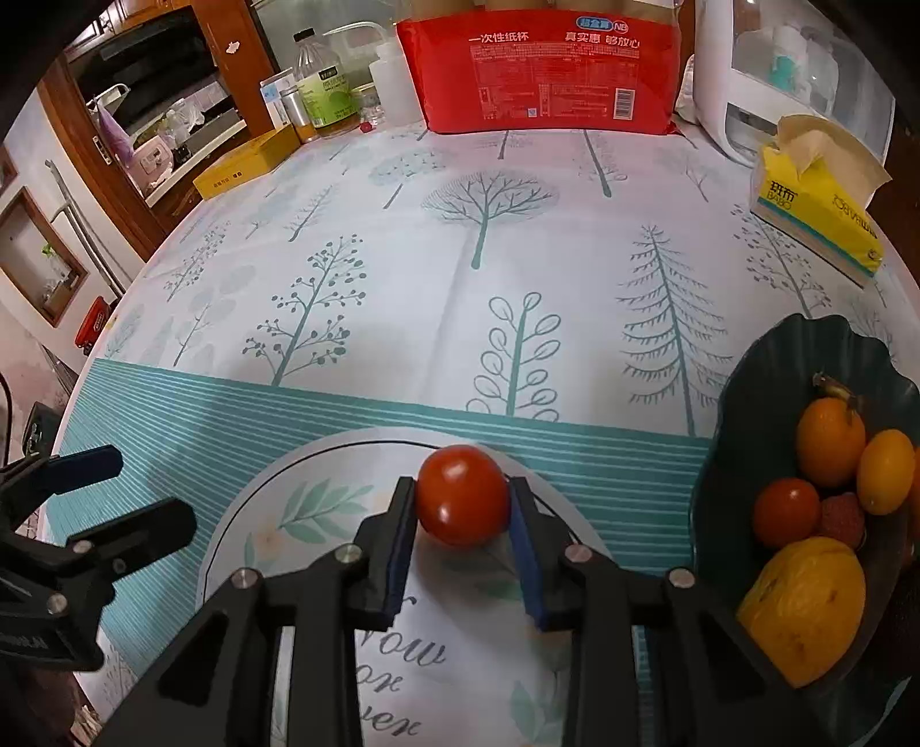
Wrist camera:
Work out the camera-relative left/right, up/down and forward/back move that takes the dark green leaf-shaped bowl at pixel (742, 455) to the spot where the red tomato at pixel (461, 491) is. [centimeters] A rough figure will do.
left: 10; down: 1; forward: 1
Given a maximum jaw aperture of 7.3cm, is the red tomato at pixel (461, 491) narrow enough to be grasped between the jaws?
yes
